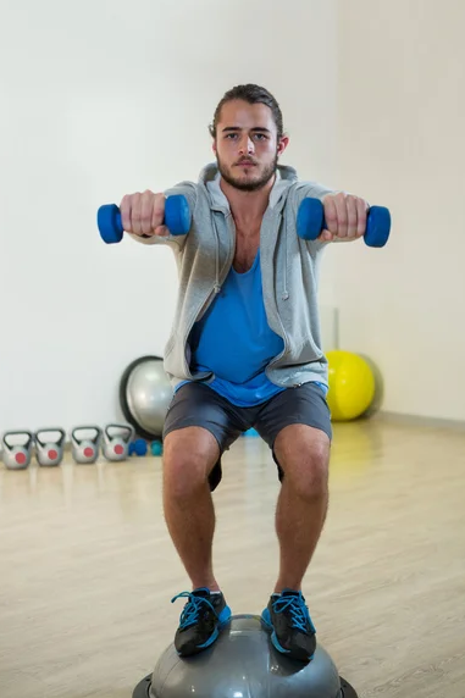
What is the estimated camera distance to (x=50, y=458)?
4916 millimetres

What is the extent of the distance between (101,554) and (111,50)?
3259 mm

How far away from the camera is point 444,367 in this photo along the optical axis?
602 centimetres

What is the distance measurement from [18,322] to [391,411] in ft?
8.57

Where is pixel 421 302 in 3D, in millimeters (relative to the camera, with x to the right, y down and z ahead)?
(1220, -303, 6135)

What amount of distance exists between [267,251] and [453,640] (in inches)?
41.9

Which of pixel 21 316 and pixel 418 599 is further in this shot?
pixel 21 316

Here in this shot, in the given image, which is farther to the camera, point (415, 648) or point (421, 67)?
point (421, 67)

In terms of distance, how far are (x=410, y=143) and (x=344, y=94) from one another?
712 millimetres

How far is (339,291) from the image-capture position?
6.77m

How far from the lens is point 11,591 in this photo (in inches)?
111

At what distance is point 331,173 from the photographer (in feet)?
21.8

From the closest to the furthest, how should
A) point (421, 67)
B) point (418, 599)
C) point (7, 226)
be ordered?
point (418, 599) < point (7, 226) < point (421, 67)

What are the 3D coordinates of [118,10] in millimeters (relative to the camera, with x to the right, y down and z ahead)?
(-648, -1933, 5425)

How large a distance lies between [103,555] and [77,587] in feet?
1.16

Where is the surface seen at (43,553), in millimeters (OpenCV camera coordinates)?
(-648, 700, 3260)

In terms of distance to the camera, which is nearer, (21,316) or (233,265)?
(233,265)

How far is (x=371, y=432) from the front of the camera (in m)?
5.84

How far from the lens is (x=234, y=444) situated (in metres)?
5.45

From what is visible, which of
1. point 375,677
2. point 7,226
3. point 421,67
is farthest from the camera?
point 421,67

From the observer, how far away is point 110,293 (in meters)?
5.44

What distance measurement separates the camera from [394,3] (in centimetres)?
620

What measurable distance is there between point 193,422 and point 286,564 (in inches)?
14.3
